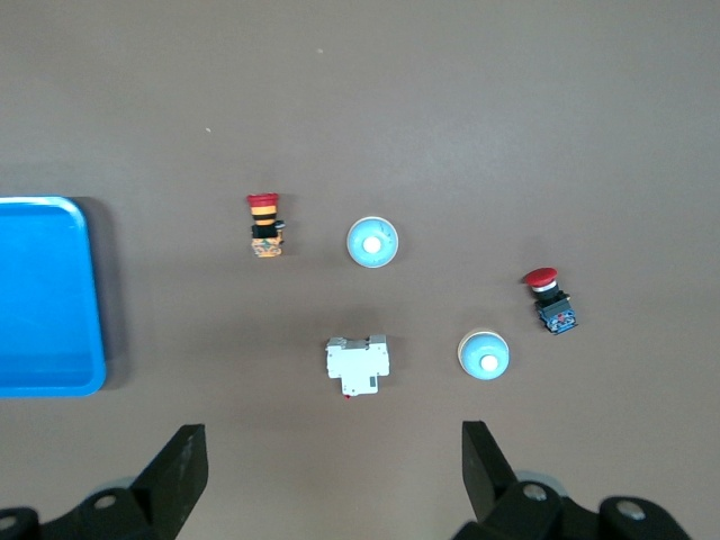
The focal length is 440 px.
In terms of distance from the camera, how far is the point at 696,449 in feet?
1.911

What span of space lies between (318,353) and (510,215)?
303 millimetres

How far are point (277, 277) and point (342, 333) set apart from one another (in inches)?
4.44

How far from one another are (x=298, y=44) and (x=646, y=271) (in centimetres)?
50.9

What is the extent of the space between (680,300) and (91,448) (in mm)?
827

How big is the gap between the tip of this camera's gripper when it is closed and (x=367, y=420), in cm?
45.6

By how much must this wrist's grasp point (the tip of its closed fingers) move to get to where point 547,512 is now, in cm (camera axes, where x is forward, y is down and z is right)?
(-6.7, -0.6, 5.2)

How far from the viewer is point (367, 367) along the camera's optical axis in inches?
21.55

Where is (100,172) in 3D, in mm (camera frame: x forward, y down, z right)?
(549, -126, -333)

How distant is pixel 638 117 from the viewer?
1.669 feet

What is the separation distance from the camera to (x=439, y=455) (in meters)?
0.601

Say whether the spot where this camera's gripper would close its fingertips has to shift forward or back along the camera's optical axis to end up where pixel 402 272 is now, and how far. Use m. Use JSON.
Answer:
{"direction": "forward", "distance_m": 0.394}

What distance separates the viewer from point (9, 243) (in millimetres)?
567

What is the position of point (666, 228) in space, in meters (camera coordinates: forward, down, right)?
(0.531, -0.053, 0.374)

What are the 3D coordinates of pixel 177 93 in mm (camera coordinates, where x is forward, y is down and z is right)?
(527, -217, -226)

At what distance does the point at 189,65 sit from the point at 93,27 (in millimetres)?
122

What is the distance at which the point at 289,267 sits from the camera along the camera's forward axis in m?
0.562

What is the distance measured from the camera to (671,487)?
59.4cm

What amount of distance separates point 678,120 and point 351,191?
0.395 m

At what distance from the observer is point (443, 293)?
0.560m

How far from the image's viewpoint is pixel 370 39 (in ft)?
1.662

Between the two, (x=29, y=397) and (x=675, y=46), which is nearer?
(x=675, y=46)

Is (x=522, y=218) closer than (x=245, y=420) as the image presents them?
Yes

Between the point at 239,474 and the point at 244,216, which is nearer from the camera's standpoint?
the point at 244,216

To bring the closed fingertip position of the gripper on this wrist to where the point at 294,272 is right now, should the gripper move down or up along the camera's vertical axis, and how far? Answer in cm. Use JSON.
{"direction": "up", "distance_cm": 5.8}
